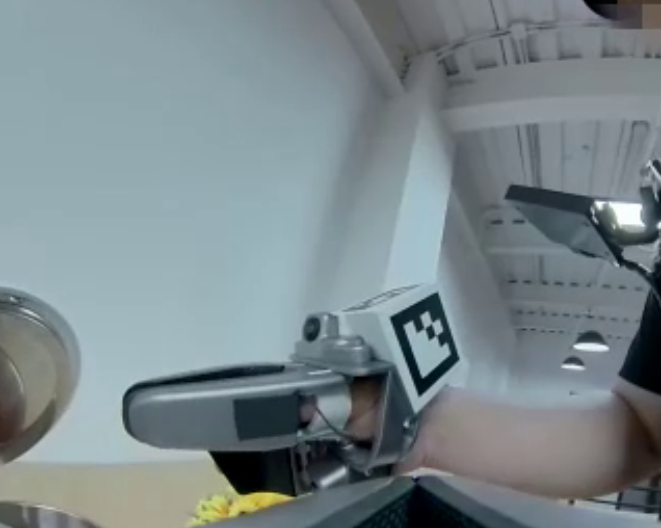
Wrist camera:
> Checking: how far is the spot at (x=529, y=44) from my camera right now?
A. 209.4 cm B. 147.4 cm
B
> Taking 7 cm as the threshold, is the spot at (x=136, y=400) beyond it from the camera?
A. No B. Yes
B
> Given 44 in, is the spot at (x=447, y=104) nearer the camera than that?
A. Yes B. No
B
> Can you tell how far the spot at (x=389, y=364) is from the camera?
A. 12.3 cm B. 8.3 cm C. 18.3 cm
C
